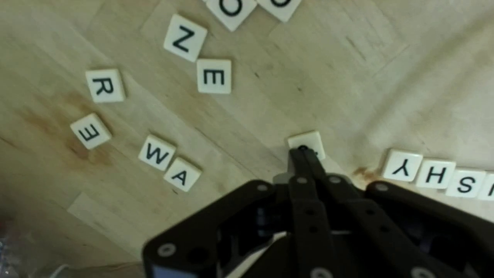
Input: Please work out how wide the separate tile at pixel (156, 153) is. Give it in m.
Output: 0.019 meters wide.
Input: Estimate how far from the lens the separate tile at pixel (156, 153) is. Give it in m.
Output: 0.177 meters or so.
